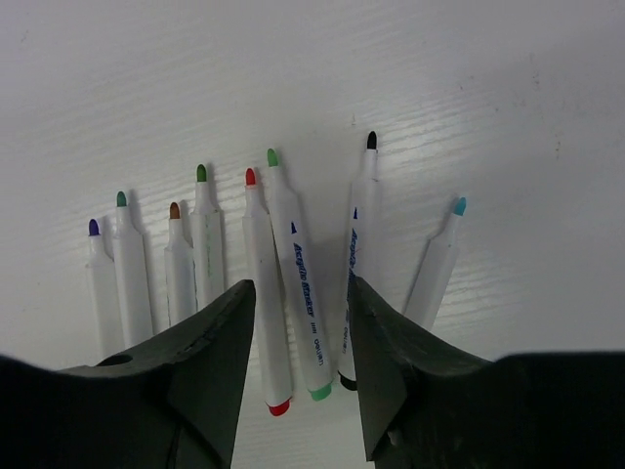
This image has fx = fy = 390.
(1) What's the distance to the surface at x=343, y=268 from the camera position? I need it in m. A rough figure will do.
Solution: 0.17
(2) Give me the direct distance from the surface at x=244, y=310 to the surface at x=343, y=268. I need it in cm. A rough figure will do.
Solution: 5
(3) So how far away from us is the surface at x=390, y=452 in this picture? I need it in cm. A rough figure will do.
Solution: 8
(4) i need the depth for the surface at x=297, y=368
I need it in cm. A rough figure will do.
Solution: 18
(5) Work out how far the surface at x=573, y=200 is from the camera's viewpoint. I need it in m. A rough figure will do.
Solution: 0.16
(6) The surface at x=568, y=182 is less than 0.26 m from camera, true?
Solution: Yes.
